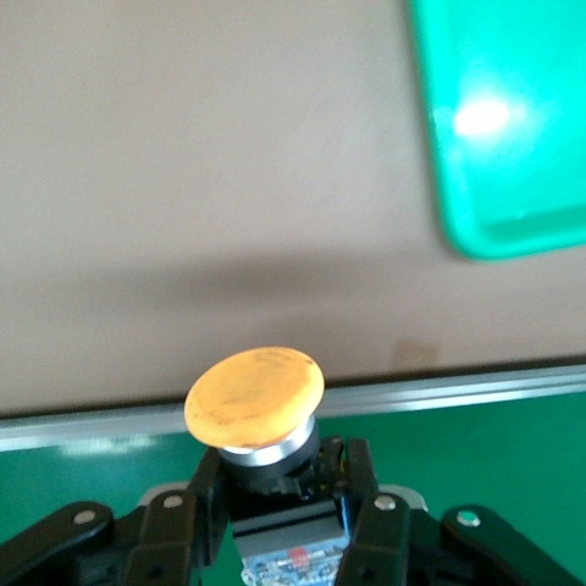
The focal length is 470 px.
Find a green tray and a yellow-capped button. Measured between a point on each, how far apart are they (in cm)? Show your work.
Green tray: at (569, 109), depth ≈ 27.5 cm
Yellow-capped button: at (260, 393), depth ≈ 13.2 cm
Offset in the image plane ≈ 21.2 cm
Depth offset = 27.5 - 13.2 = 14.3 cm
Straight-line distance = sqrt(offset in the image plane^2 + depth offset^2) = sqrt(21.2^2 + 14.3^2) = 25.6 cm
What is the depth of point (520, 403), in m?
0.24
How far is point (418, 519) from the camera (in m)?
0.12
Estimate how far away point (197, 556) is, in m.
0.11
